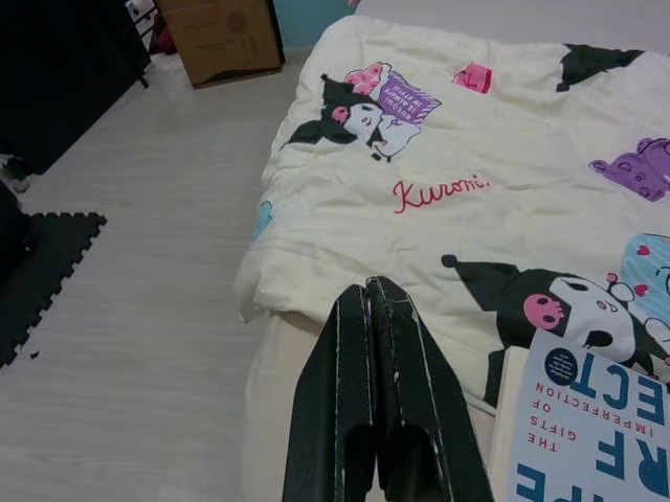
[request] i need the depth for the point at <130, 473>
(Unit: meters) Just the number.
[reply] 0.811
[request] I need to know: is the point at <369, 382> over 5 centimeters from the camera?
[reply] Yes.
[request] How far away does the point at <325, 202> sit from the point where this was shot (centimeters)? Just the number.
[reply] 57.5
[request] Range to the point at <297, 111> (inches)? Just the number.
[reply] 29.0
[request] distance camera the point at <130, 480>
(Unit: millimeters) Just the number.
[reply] 804
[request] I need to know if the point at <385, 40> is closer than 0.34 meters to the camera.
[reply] No.
